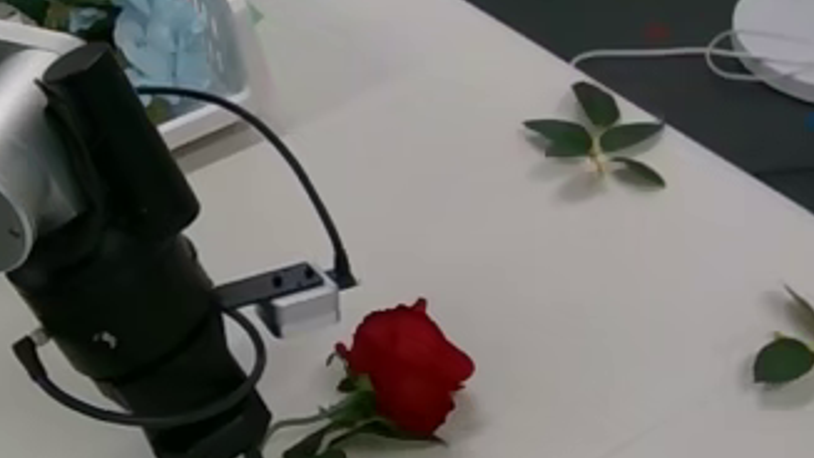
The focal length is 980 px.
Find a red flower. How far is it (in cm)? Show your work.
Position in the image: (411, 369)
Endpoints: (370, 317), (448, 414)
Size in pixels = √((448 - 370)² + (414 - 317)²) = 124 px
Physical size ≈ 7.5 cm
Depth = focal length · physical size / size in pixels = 980 · 7.5 / 124 = 59.3 cm
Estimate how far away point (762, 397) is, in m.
0.576
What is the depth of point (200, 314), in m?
0.508
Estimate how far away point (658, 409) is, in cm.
58.5
